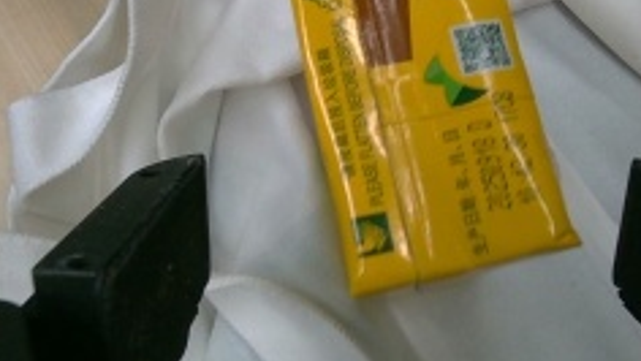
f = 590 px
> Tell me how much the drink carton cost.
I can't tell from the photo what the carton cost.
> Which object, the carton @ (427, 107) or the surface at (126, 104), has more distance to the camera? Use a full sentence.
Ranking the carton @ (427, 107) and the surface at (126, 104) by depth, the farther comes out as the surface at (126, 104).
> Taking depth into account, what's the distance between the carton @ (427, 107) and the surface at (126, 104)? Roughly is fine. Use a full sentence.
The surface at (126, 104) lies at a distance from the carton @ (427, 107) of about 0.10 m.
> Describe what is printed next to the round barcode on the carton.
The code is square, not round.
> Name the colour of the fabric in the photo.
The fabric is white.
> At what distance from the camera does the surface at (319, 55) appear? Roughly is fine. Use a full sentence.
In camera coordinates, the surface at (319, 55) has a depth of 0.11 m.
